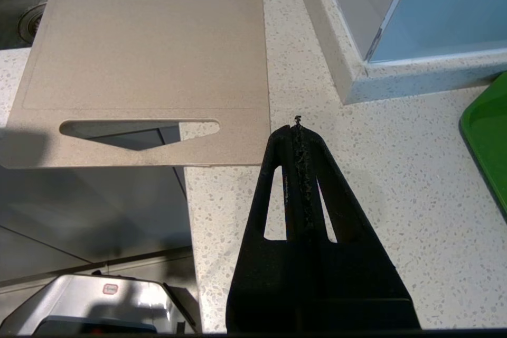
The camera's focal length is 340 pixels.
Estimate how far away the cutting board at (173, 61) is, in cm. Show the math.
True size ≈ 25.1 cm
Edge pixels: (27, 63), (265, 60)
Size in pixels = √((265 - 27)² + (63 - 60)²) = 238 px
Distance = focal length × true size / size in pixels = 340 × 25.1 / 238 = 35.9 cm
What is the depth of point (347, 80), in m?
0.343
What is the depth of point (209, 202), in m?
0.301
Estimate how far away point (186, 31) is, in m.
0.392
